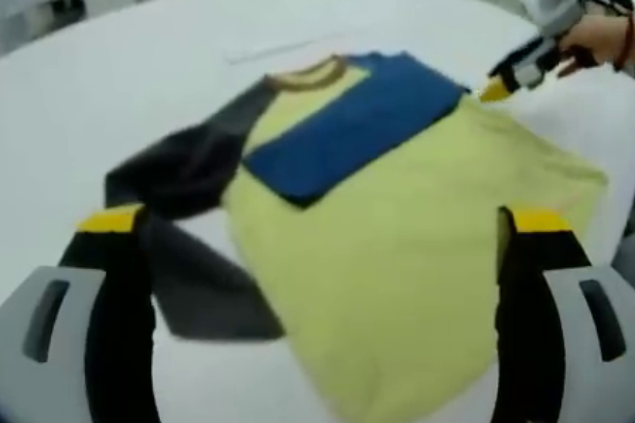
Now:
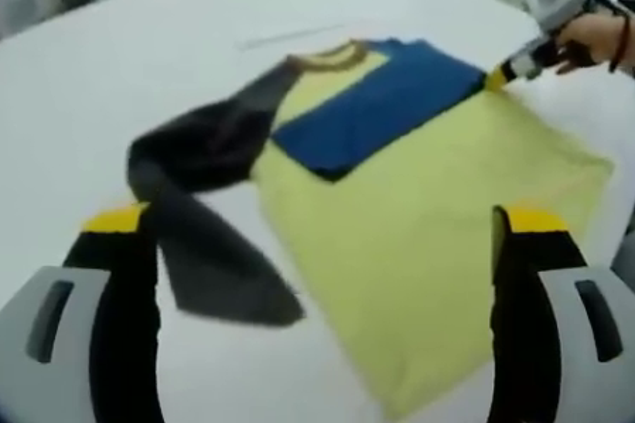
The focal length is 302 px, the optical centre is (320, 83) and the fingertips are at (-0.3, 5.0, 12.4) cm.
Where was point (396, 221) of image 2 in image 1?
[371, 246]
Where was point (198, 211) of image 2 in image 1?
[171, 238]
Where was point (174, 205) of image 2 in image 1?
[148, 232]
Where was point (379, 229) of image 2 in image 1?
[353, 255]
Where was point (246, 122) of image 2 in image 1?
[218, 148]
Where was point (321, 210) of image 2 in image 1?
[293, 236]
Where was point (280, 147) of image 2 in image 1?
[252, 173]
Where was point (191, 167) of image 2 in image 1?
[165, 194]
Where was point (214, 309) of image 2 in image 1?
[188, 330]
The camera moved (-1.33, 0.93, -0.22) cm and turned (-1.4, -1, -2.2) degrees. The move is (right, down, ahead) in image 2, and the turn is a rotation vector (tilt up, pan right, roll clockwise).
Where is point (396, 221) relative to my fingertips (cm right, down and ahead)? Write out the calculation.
Match in image 1: (371, 246)
Lens distortion: too large to triangulate
Estimated depth: about 22.9 cm
Right of the camera: about 6.4 cm
Down from the camera: about 11.6 cm
Offset = (right, down, depth) - fingertips = (6.4, 11.6, 22.9) - (-0.3, 5.0, 12.4) = (6.7, 6.6, 10.5) cm
Between the fingers? no
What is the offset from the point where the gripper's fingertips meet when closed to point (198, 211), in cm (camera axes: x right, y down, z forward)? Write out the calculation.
Match in image 1: (171, 238)
Lens distortion: too large to triangulate
Estimated depth: about 22.2 cm
Right of the camera: about -10.2 cm
Down from the camera: about 10.8 cm
Offset = (right, down, depth) - fingertips = (-10.2, 10.8, 22.2) - (-0.3, 5.0, 12.4) = (-9.9, 5.8, 9.8) cm
Between the fingers? no
